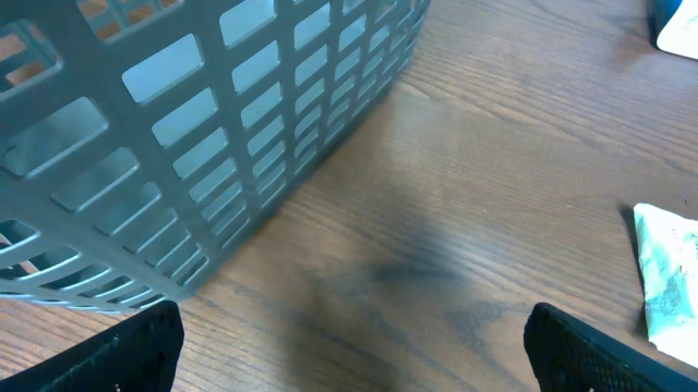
[request] Based on this wrist cam shot, is the grey basket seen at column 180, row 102 left of where the TCP is now? Write 1 for yes and 0 for no.
[reply] 1
[request] Looking down the gripper's axis, how far ahead of the tips is the grey basket?
[reply] About 2.0 inches along the axis.
[request] For pointing straight at the grey basket, is the needed shift up or down in the camera frame?
[reply] Shift up.
